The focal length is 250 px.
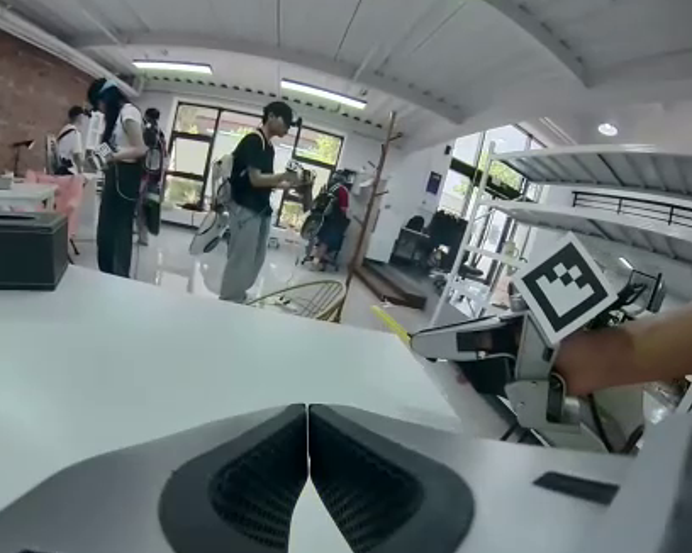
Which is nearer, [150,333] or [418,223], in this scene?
[150,333]

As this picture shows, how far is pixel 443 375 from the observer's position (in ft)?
7.013

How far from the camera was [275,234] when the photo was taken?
4.985 meters

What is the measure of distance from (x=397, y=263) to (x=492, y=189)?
10.829ft

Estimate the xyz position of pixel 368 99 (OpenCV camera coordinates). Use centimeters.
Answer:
(43.8, -286.4, 369.7)

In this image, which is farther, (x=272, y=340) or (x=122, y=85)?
(x=122, y=85)

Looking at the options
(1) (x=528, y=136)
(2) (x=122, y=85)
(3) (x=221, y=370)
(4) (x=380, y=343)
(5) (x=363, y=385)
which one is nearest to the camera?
(3) (x=221, y=370)

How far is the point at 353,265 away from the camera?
1824mm

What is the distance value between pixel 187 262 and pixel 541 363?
3415mm

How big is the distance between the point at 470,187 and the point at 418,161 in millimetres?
1423

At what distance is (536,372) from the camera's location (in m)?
0.187

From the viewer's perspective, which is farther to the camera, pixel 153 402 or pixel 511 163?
pixel 511 163

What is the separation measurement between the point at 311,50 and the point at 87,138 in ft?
13.093

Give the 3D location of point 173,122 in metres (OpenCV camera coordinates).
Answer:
(-3.178, -2.983, 3.768)

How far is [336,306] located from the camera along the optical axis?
685 millimetres

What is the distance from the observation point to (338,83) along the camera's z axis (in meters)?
3.398

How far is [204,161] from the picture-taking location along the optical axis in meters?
4.148

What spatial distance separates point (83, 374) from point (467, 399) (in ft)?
7.607

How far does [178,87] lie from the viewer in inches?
139.54

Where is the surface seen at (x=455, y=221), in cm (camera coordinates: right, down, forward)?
(223.1, -111.2, 503.8)

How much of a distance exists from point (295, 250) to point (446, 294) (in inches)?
135.41

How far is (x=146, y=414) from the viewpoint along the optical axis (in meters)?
0.163

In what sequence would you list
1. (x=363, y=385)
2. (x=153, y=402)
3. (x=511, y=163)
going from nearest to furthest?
(x=153, y=402) < (x=363, y=385) < (x=511, y=163)
